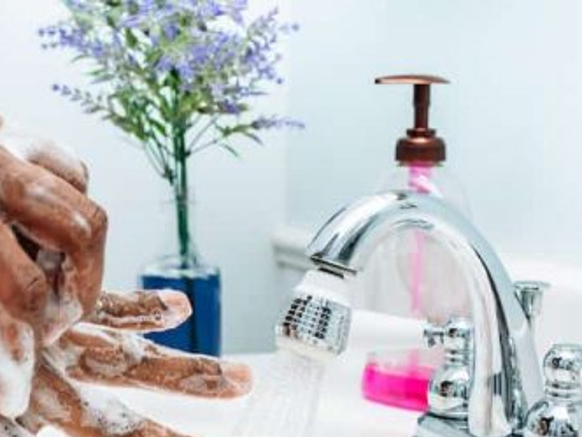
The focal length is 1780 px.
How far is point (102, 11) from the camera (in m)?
1.17
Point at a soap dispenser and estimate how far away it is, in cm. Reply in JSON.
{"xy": [414, 258], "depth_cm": 105.6}
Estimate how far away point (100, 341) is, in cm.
88.6
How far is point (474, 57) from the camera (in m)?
1.13
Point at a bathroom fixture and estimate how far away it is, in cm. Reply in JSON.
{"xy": [488, 371], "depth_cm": 87.9}
